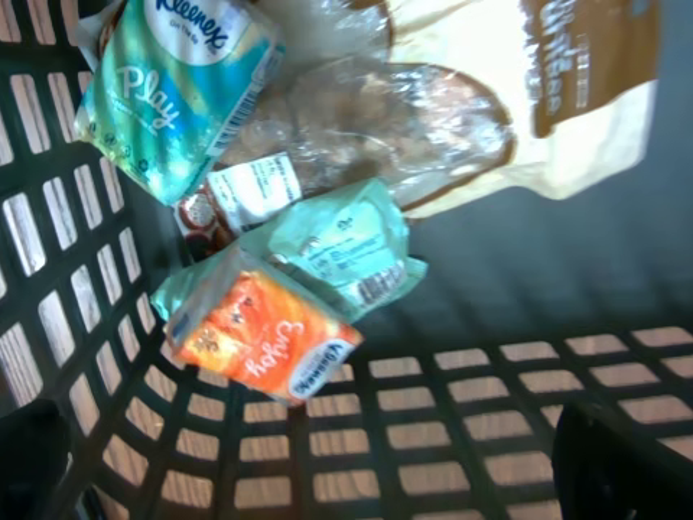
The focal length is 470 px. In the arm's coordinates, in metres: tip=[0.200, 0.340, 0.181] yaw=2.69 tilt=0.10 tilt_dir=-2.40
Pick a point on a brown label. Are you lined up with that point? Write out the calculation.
Brown label: at (592, 45)
Where the gripper would land: (276, 238)
Error right in the image: about 0.129 m
Error up in the image: about 0.082 m
Image right, in the arm's axes = (cos(yaw), sin(yaw)) = (cos(2.69), sin(2.69)) = (-0.900, 0.436)
Image up, in the arm's axes = (-sin(yaw), cos(yaw)) = (-0.436, -0.900)
Move = error right * image right + error up * image up = 0.129 * (-0.900, 0.436) + 0.082 * (-0.436, -0.900) = (-0.152, -0.018) m
New position = tip + move = (0.200, 0.340) + (-0.152, -0.018) = (0.048, 0.322) m
Distance to move = sqrt((-0.152)^2 + (-0.018)^2) = 0.153 m
Lined up (within 0.02 m)? 0.153 >= 0.02, so no
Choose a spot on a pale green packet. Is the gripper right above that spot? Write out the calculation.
Pale green packet: at (335, 239)
Where the gripper would land: (276, 238)
Error right in the image: about 0.027 m
Error up in the image: about 0.000 m
Image right, in the arm's axes = (cos(yaw), sin(yaw)) = (cos(2.69), sin(2.69)) = (-0.900, 0.436)
Image up, in the arm's axes = (-sin(yaw), cos(yaw)) = (-0.436, -0.900)
Move = error right * image right + error up * image up = 0.027 * (-0.900, 0.436) + 0.000 * (-0.436, -0.900) = (-0.024, 0.012) m
New position = tip + move = (0.200, 0.340) + (-0.024, 0.012) = (0.176, 0.352) m
Distance to move = sqrt((-0.024)^2 + 0.012^2) = 0.027 m
Lined up (within 0.02 m)? 0.027 >= 0.02, so no
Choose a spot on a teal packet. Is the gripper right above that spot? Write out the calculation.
Teal packet: at (191, 58)
Where the gripper would land: (276, 238)
Error right in the image: about -0.030 m
Error up in the image: about 0.073 m
Image right, in the arm's axes = (cos(yaw), sin(yaw)) = (cos(2.69), sin(2.69)) = (-0.900, 0.436)
Image up, in the arm's axes = (-sin(yaw), cos(yaw)) = (-0.436, -0.900)
Move = error right * image right + error up * image up = -0.030 * (-0.900, 0.436) + 0.073 * (-0.436, -0.900) = (-0.005, -0.079) m
New position = tip + move = (0.200, 0.340) + (-0.005, -0.079) = (0.195, 0.261) m
Distance to move = sqrt((-0.005)^2 + (-0.079)^2) = 0.079 m
Lined up (within 0.02 m)? 0.079 >= 0.02, so no
